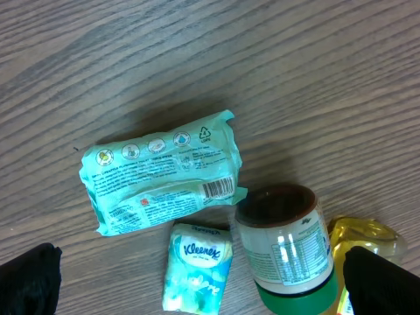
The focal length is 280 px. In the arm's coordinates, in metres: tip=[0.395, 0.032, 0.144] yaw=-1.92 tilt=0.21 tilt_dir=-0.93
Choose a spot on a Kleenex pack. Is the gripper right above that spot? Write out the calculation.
Kleenex pack: pixel (198, 279)
Going straight down, the gripper lands at: (190, 160)
Error right in the image ≈ 0.005 m
Error up in the image ≈ -0.102 m
Image right, in the arm's axes = (cos(yaw), sin(yaw)) = (cos(-1.92), sin(-1.92)) = (-0.342, -0.940)
Image up, in the arm's axes = (-sin(yaw), cos(yaw)) = (0.940, -0.342)
Move = error right × image right + error up × image up = 0.005 × (-0.342, -0.940) + (-0.102) × (0.940, -0.342) = (-0.098, 0.030) m
Goal = tip + move = (0.395, 0.032) + (-0.098, 0.030) = (0.297, 0.062) m
Length of the move = √((-0.098)² + 0.030²) = 0.102 m
Lined up (within 0.02 m)? 0.102 ≥ 0.02, so no
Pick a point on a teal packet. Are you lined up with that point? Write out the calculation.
Teal packet: pixel (161, 183)
Going straight down, the gripper lands at: (190, 160)
Error right in the image ≈ -0.022 m
Error up in the image ≈ -0.018 m
Image right, in the arm's axes = (cos(yaw), sin(yaw)) = (cos(-1.92), sin(-1.92)) = (-0.342, -0.940)
Image up, in the arm's axes = (-sin(yaw), cos(yaw)) = (0.940, -0.342)
Move = error right × image right + error up × image up = -0.022 × (-0.342, -0.940) + (-0.018) × (0.940, -0.342) = (-0.009, 0.027) m
Goal = tip + move = (0.395, 0.032) + (-0.009, 0.027) = (0.386, 0.059) m
Length of the move = √((-0.009)² + 0.027²) = 0.028 m
Lined up (within 0.02 m)? 0.028 ≥ 0.02, so no
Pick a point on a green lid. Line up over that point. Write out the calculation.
Green lid: pixel (299, 300)
Going straight down, the gripper lands at: (190, 160)
Error right in the image ≈ 0.077 m
Error up in the image ≈ -0.097 m
Image right, in the arm's axes = (cos(yaw), sin(yaw)) = (cos(-1.92), sin(-1.92)) = (-0.342, -0.940)
Image up, in the arm's axes = (-sin(yaw), cos(yaw)) = (0.940, -0.342)
Move = error right × image right + error up × image up = 0.077 × (-0.342, -0.940) + (-0.097) × (0.940, -0.342) = (-0.118, -0.039) m
Goal = tip + move = (0.395, 0.032) + (-0.118, -0.039) = (0.277, -0.007) m
Length of the move = √((-0.118)² + (-0.039)²) = 0.124 m
Lined up to begin with (within 0.02 m)? 0.124 ≥ 0.02, so no
